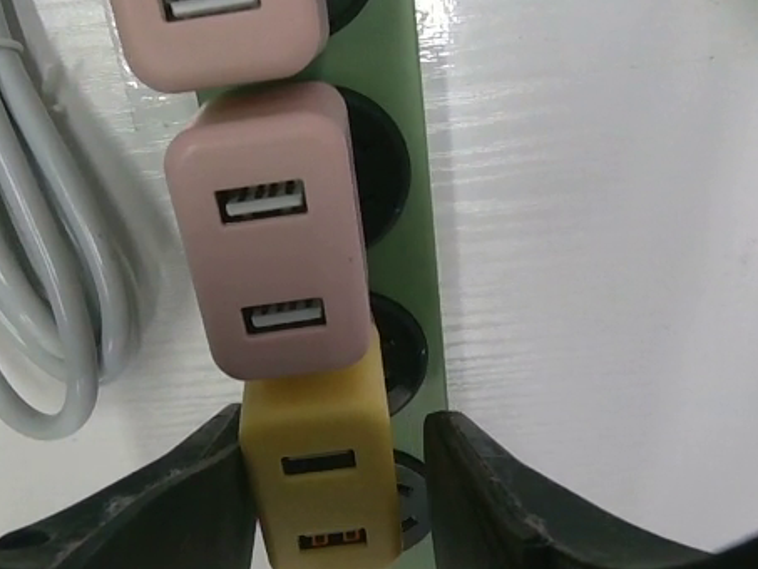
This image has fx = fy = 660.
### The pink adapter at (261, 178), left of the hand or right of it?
left

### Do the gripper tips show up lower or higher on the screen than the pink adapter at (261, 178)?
lower

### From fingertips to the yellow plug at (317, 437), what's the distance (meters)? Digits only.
0.037

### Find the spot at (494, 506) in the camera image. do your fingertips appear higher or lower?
higher

